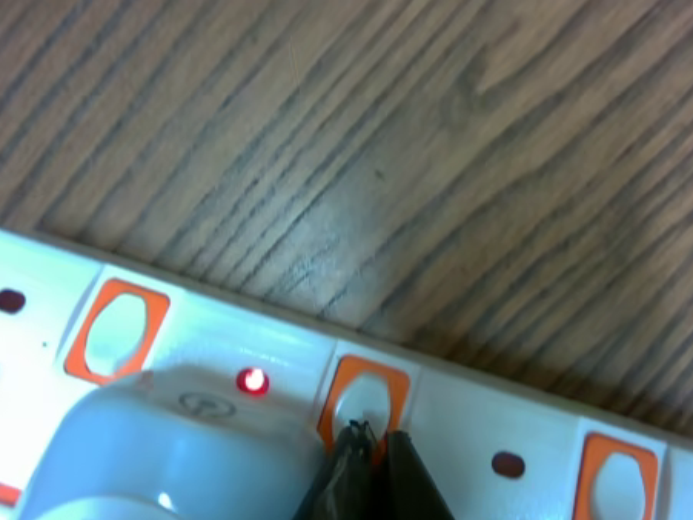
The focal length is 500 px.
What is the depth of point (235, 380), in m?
0.103
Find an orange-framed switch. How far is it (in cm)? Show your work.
Position in the image: (116, 288)
Edges: (85, 319), (149, 349)
Apparent span = √((149 - 85)² + (349 - 319)²) = 71 px
True span ≈ 1.5 cm
Distance from the camera = focal length × true span / apparent span = 500 × 1.5 / 71 = 10.6 cm
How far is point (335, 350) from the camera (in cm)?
10.7
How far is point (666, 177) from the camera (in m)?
0.124
